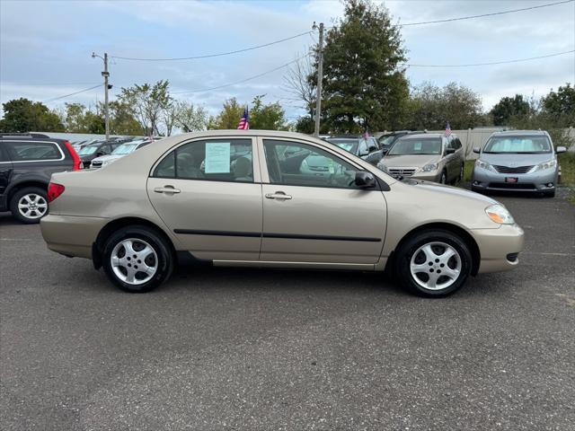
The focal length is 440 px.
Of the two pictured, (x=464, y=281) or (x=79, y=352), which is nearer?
(x=79, y=352)

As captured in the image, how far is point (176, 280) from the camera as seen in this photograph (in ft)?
15.6

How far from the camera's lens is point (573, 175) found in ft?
48.0

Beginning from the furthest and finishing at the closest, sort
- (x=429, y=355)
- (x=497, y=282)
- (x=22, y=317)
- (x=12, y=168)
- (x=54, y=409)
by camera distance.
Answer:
(x=12, y=168), (x=497, y=282), (x=22, y=317), (x=429, y=355), (x=54, y=409)

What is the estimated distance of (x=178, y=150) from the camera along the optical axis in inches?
170

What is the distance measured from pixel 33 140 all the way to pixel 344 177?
701 centimetres

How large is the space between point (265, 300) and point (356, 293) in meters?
0.91

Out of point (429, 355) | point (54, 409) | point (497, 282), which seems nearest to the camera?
point (54, 409)

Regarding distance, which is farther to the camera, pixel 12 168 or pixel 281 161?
pixel 12 168

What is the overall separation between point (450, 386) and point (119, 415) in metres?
1.98

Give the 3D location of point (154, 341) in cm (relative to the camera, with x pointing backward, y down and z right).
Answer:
(-336, 96, -101)

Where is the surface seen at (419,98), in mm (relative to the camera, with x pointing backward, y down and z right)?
(-45375, -12082, 13564)

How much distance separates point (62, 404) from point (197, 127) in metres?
48.9

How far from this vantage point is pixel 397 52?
26609mm

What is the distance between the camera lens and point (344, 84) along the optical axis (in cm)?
2545

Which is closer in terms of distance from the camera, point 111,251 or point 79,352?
point 79,352

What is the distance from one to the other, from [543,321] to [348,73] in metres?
23.7

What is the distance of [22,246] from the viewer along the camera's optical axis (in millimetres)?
6453

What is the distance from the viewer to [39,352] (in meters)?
3.21

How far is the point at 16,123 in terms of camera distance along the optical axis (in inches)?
2345

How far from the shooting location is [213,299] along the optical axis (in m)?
4.22

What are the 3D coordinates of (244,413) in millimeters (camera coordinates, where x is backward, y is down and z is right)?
(-2480, 1116, -240)

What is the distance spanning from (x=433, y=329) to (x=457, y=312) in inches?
19.1
